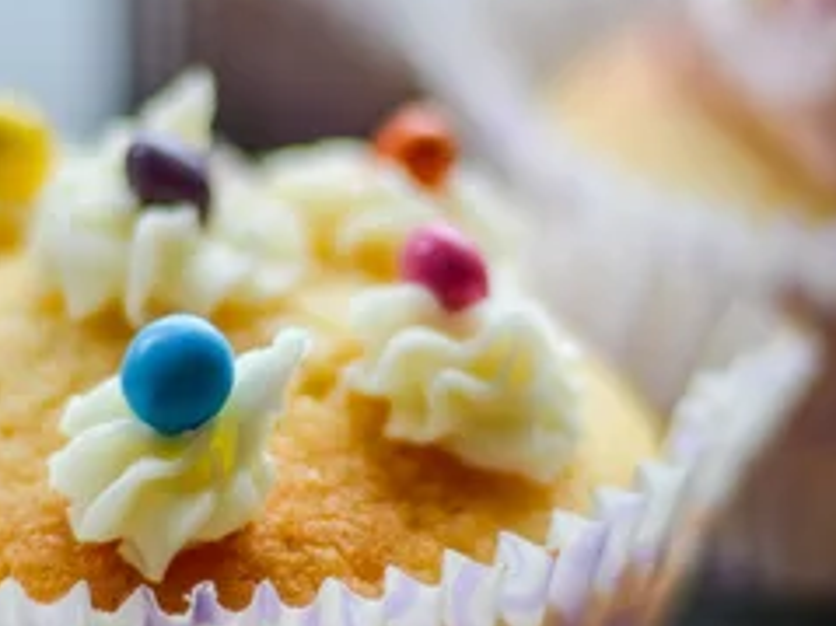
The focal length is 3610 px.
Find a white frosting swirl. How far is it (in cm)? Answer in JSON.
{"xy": [379, 204], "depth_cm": 25.8}
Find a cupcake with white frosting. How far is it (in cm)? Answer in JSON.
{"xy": [166, 557], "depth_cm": 23.1}
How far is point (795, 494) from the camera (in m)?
0.291
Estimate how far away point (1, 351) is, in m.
0.251
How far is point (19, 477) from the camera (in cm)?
24.1
